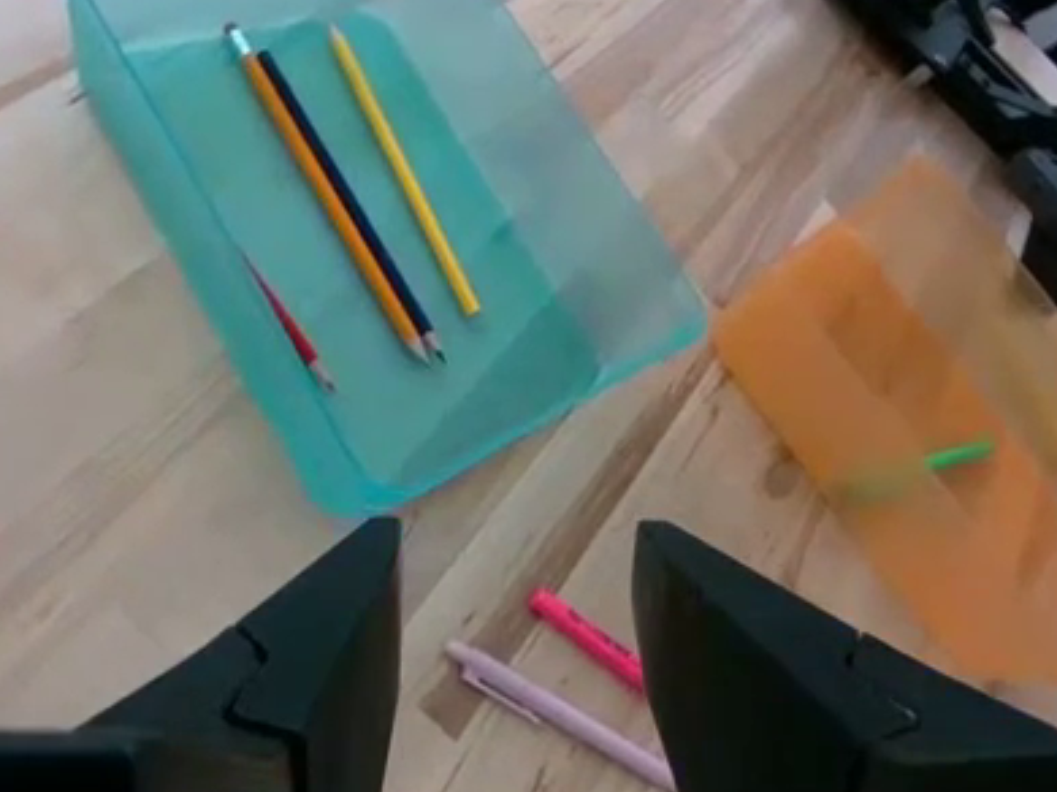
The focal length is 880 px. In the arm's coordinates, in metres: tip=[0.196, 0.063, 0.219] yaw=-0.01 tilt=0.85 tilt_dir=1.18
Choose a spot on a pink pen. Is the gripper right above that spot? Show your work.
Pink pen: pixel (565, 619)
Where the gripper would land: (221, 722)
Offset right in the image ≈ 0.141 m
Offset up in the image ≈ 0.046 m
Image right, in the arm's axes = (cos(yaw), sin(yaw)) = (cos(-0.01), sin(-0.01)) = (1.000, -0.010)
Image up, in the arm's axes = (-sin(yaw), cos(yaw)) = (0.010, 1.000)
Move = offset right × image right + offset up × image up = 0.141 × (1.000, -0.010) + 0.046 × (0.010, 1.000) = (0.141, 0.045) m
Goal = tip + move = (0.196, 0.063) + (0.141, 0.045) = (0.337, 0.108) m
Distance to move = √(0.141² + 0.045²) = 0.148 m
Lined up (within 0.02 m)? 0.148 ≥ 0.02, so no
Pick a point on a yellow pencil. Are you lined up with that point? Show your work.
Yellow pencil: pixel (342, 47)
Where the gripper would land: (221, 722)
Offset right in the image ≈ 0.024 m
Offset up in the image ≈ 0.324 m
Image right, in the arm's axes = (cos(yaw), sin(yaw)) = (cos(-0.01), sin(-0.01)) = (1.000, -0.010)
Image up, in the arm's axes = (-sin(yaw), cos(yaw)) = (0.010, 1.000)
Move = offset right × image right + offset up × image up = 0.024 × (1.000, -0.010) + 0.324 × (0.010, 1.000) = (0.027, 0.324) m
Goal = tip + move = (0.196, 0.063) + (0.027, 0.324) = (0.223, 0.387) m
Distance to move = √(0.027² + 0.324²) = 0.325 m
Lined up (within 0.02 m)? 0.325 ≥ 0.02, so no
